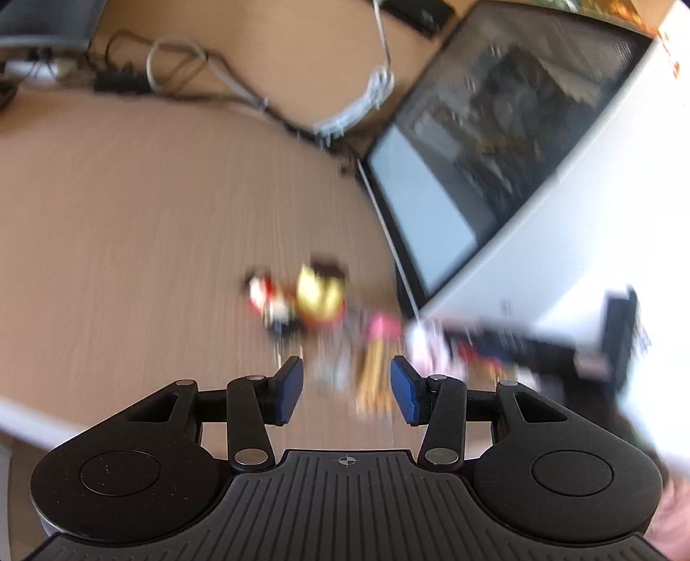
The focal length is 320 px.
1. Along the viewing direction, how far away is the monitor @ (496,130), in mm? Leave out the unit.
294
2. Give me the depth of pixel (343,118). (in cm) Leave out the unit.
54.5
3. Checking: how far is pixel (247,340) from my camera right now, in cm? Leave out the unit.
24.3
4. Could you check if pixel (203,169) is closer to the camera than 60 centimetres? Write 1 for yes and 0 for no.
1
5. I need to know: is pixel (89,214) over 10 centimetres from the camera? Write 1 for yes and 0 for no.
1
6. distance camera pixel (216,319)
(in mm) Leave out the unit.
241
